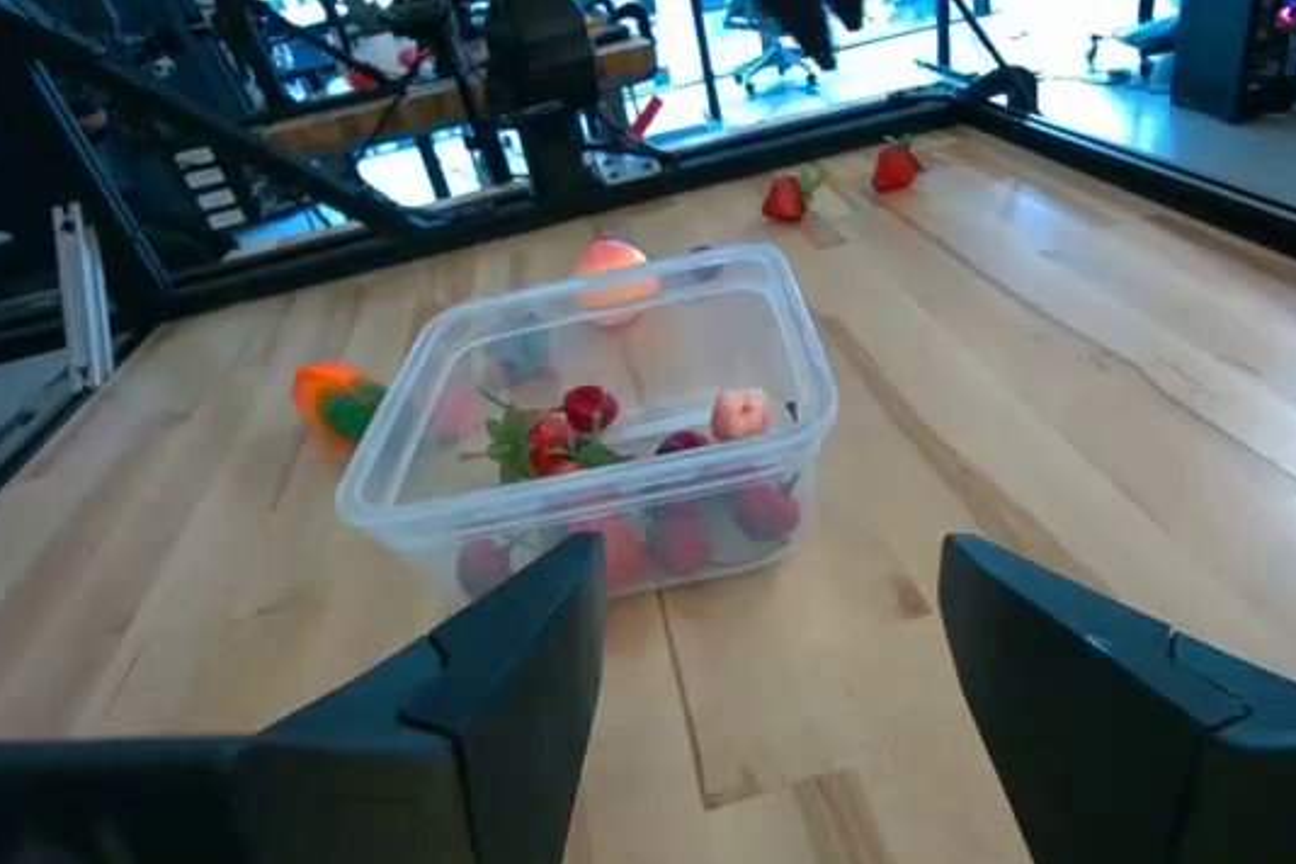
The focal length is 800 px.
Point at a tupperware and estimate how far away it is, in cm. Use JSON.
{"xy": [688, 326], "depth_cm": 37.8}
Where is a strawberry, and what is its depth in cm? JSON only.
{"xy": [899, 166], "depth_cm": 61.4}
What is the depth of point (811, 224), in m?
0.582
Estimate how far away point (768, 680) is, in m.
0.250
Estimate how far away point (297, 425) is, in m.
0.463
